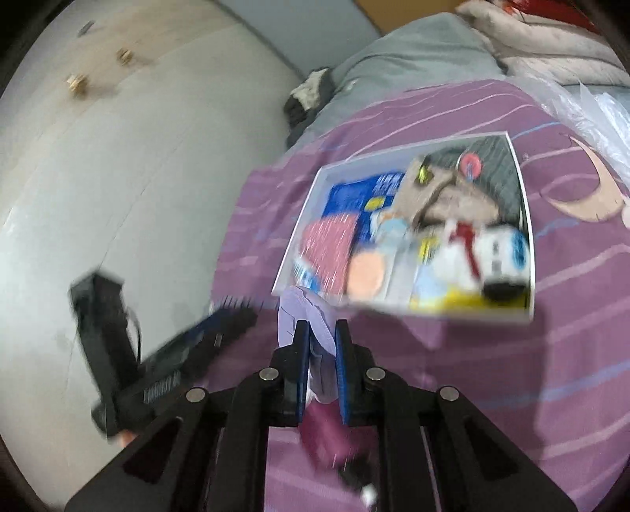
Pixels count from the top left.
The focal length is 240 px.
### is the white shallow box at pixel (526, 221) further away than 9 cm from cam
yes

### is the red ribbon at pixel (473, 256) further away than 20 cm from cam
no

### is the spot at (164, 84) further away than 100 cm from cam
no

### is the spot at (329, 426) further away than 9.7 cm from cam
yes

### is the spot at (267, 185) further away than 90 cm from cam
no

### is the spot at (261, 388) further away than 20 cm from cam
no

